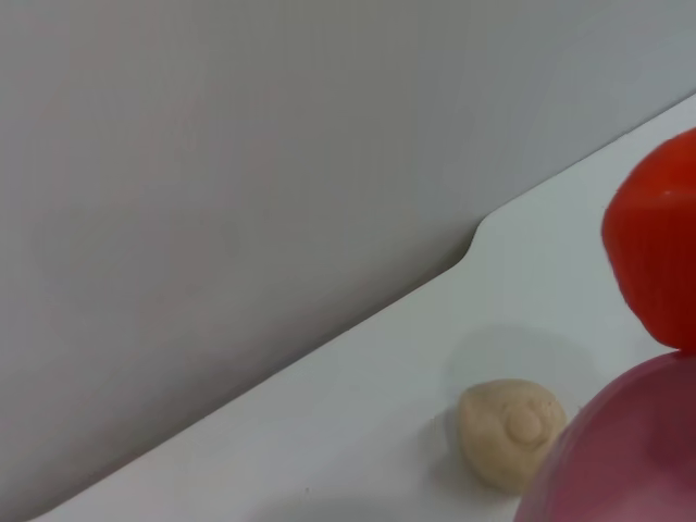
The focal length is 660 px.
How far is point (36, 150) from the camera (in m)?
0.26
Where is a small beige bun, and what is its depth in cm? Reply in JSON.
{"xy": [510, 430], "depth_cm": 33.7}
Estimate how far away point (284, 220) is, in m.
0.37
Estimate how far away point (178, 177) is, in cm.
31.1
